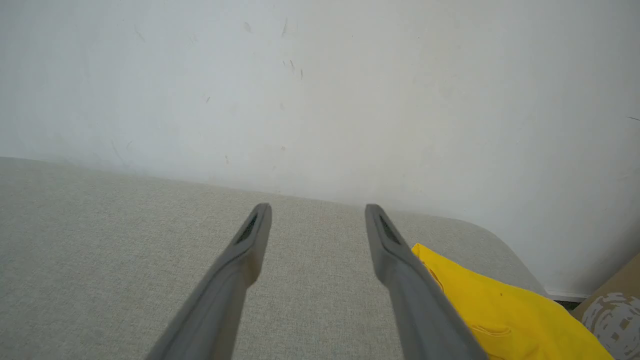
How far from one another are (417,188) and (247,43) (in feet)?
1.457

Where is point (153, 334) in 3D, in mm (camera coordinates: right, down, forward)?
(-143, 135, 207)

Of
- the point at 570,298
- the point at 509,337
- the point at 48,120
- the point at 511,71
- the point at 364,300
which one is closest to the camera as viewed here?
the point at 509,337

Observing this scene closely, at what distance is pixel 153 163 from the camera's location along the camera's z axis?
56.4cm

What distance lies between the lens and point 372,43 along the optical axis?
412 mm

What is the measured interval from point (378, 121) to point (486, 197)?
1.003 ft

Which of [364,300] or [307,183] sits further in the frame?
[307,183]

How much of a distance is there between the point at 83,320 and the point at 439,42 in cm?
57.2

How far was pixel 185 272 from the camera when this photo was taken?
10.41 inches

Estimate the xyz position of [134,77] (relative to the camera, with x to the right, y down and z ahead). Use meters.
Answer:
(-0.357, -0.195, 0.468)

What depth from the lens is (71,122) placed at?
52.8cm

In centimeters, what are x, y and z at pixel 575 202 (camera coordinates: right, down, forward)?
(57.5, 5.6, 52.8)

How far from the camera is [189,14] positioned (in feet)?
1.338

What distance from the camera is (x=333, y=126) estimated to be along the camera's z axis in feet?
1.603

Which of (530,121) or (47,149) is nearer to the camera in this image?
(530,121)

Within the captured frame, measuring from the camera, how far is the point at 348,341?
22.8 cm

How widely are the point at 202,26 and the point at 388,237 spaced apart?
48.7 centimetres

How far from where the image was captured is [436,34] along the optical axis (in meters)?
0.398

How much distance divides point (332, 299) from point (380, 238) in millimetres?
209

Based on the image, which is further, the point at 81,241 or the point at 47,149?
the point at 47,149

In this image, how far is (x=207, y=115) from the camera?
497 mm

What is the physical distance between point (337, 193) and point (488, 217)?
35.6 cm

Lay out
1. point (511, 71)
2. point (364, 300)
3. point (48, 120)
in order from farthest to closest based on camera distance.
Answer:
1. point (48, 120)
2. point (511, 71)
3. point (364, 300)
